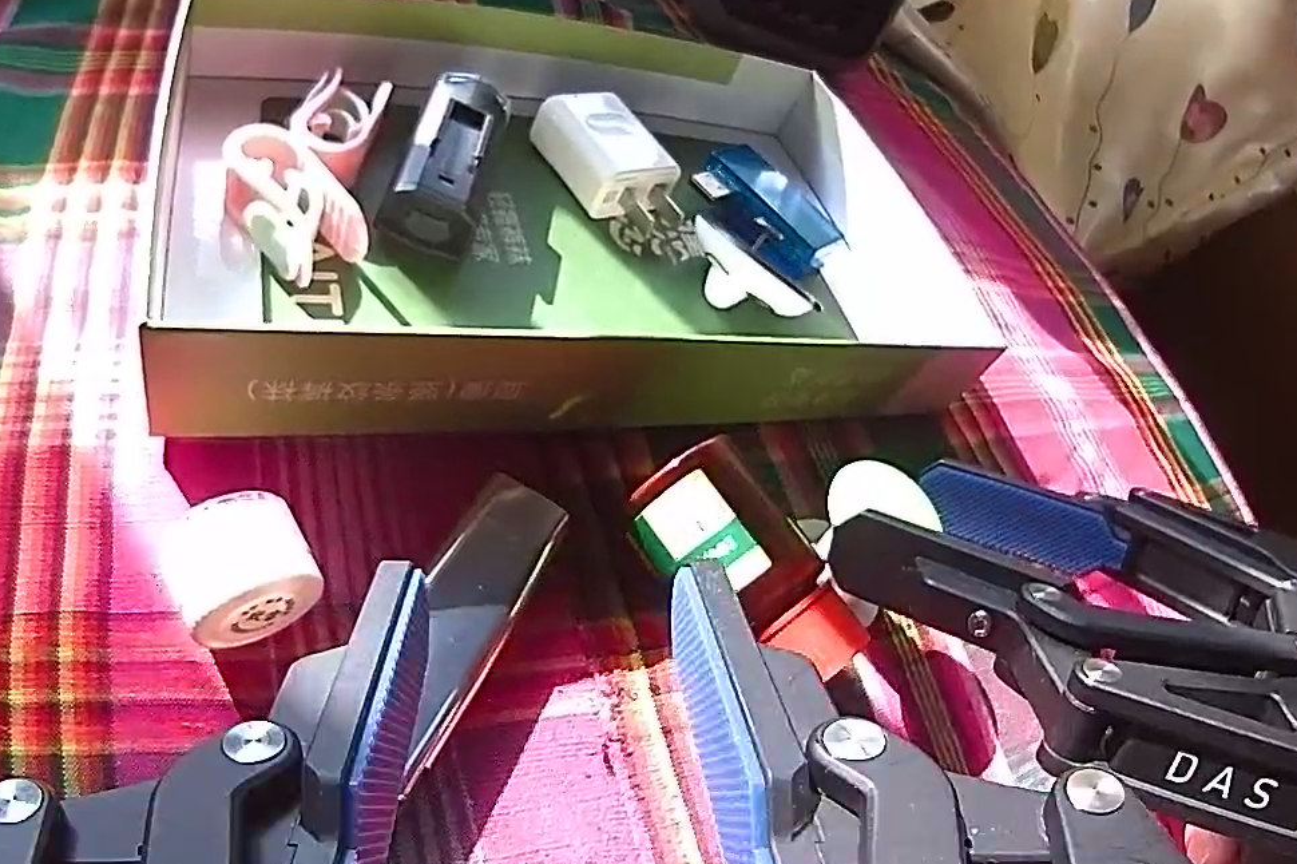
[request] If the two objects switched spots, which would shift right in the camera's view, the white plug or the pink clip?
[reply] the pink clip
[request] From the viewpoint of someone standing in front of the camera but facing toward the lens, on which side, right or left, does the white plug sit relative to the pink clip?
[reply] left
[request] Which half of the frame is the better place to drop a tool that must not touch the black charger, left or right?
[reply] right
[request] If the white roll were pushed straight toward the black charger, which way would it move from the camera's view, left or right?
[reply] right
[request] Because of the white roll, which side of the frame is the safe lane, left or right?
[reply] right
